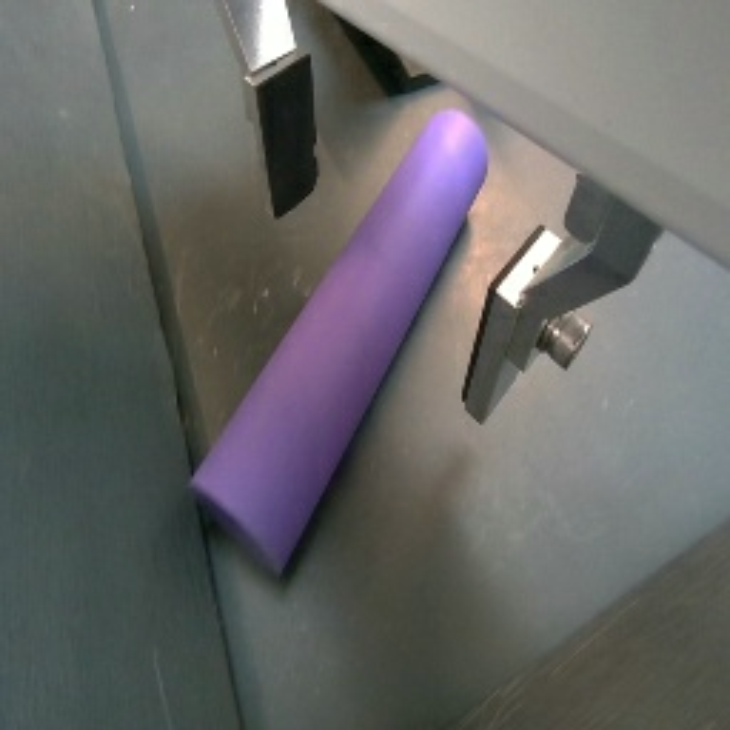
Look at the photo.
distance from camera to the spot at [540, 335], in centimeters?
About 11.0 cm.
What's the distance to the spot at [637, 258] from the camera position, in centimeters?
The spot at [637, 258] sits about 8.4 cm away.
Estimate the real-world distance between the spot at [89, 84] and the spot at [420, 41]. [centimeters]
They're about 20.1 cm apart.
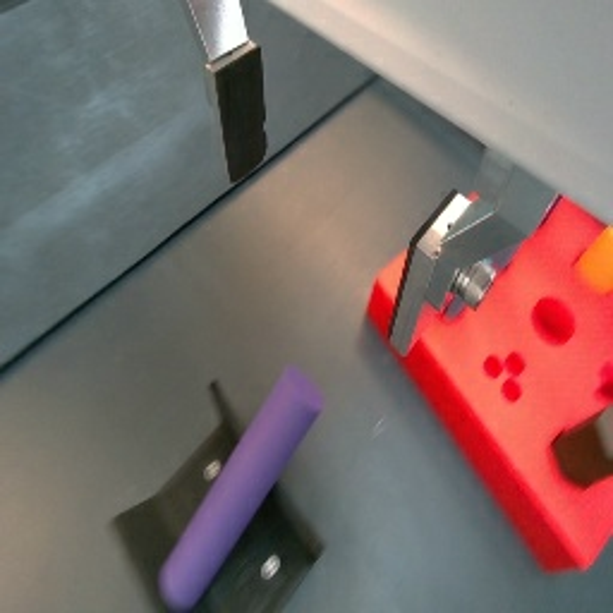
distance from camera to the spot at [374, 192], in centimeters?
About 46.0 cm.
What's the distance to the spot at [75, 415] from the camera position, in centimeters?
The spot at [75, 415] sits about 34.2 cm away.
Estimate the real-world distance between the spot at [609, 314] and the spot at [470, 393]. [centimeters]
They're about 15.9 cm apart.
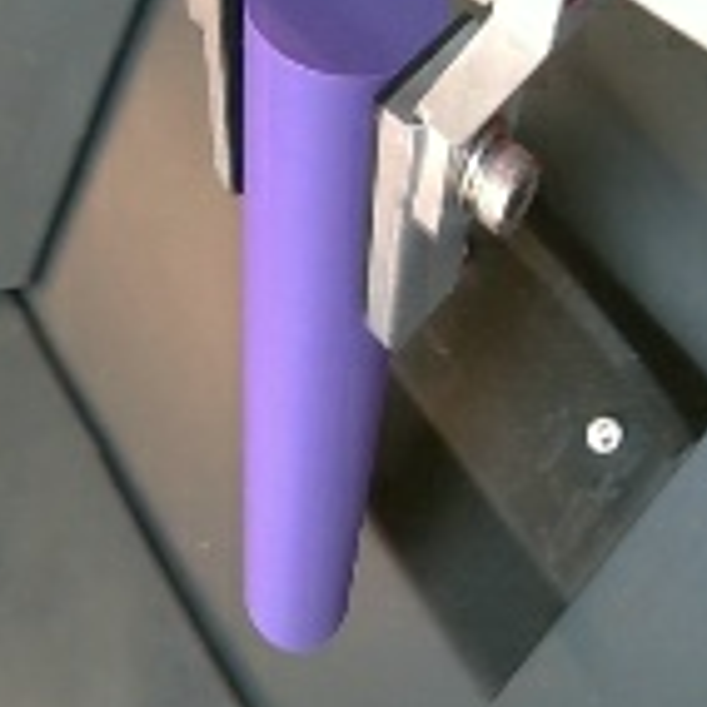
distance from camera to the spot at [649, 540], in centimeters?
About 28.2 cm.
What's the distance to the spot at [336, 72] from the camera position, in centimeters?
The spot at [336, 72] sits about 12.1 cm away.
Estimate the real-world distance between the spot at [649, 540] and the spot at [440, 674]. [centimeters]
They're about 9.6 cm apart.
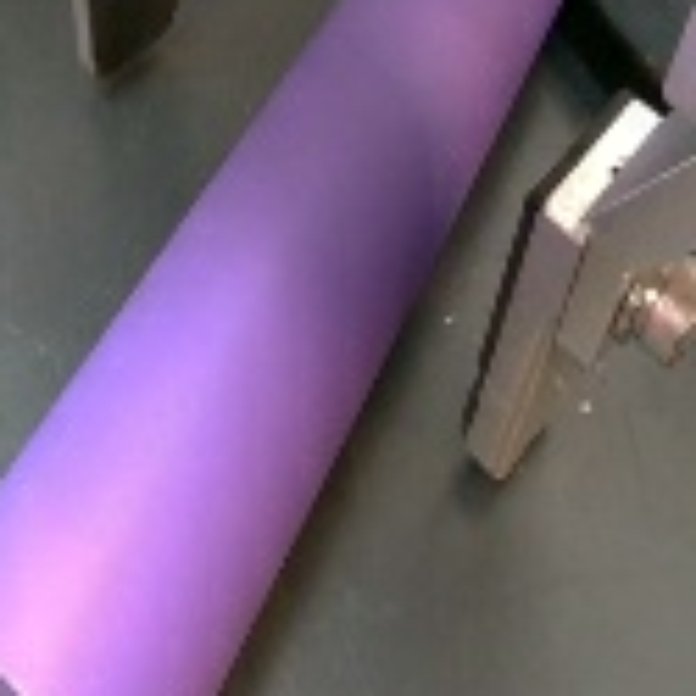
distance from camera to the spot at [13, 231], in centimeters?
About 15.0 cm.
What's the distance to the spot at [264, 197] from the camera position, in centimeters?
The spot at [264, 197] sits about 11.6 cm away.
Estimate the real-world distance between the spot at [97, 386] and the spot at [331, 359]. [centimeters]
They're about 3.1 cm apart.
